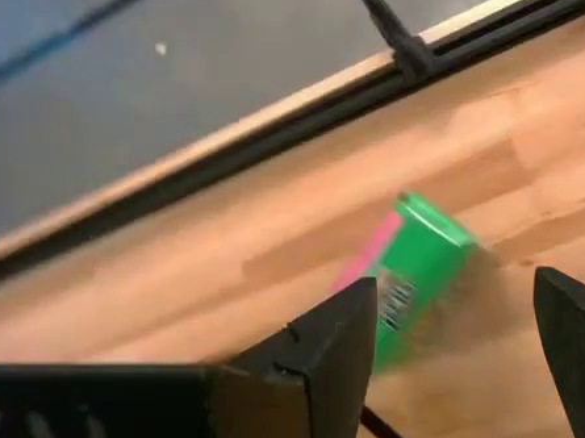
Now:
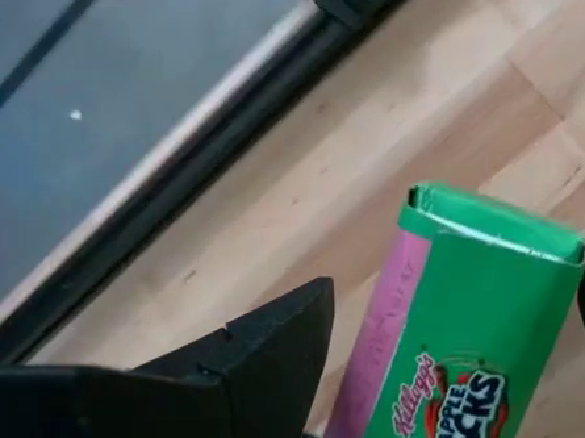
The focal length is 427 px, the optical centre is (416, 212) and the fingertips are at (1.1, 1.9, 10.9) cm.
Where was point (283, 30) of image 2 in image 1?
[359, 70]
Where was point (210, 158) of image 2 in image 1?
[284, 138]
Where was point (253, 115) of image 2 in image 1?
[319, 120]
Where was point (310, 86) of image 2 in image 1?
[371, 109]
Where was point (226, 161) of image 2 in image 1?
[292, 143]
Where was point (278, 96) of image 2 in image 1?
[341, 113]
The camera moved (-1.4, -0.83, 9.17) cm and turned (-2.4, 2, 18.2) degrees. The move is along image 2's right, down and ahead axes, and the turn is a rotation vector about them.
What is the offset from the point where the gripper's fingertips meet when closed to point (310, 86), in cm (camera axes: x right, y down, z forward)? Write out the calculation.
Same point in image 1: (371, 109)
Lens distortion: small
With the camera's turn undone = (371, 109) rotated by (2.4, -2, -18.2) degrees = (322, 112)
Parallax in y = 112 − 86 = 26 px
Pixels from centre = 112 − 212 = -100 px
Depth = (focal length × move down − pixels from centre × move ahead) / parallax = (427 × (-0.83) − (-100) × 9.17) / 26 = (-354.41 − (-917)) / 26 = 562.59 / 26 = 21.6 cm
Right of the camera = (x − centre x) × depth / focal length = (310 − 416) × 21.6 / 427 = -5.4 cm
Down from the camera = (y − centre y) × depth / focal length = (86 − 212) × 21.6 / 427 = -6.4 cm
From the fingertips = (right, down, depth) − fingertips = (-5.4, -6.4, 21.6) − (1.1, 1.9, 10.9) = (-6.5, -8.3, 10.7) cm
Would the fingertips close on that exact spot? no
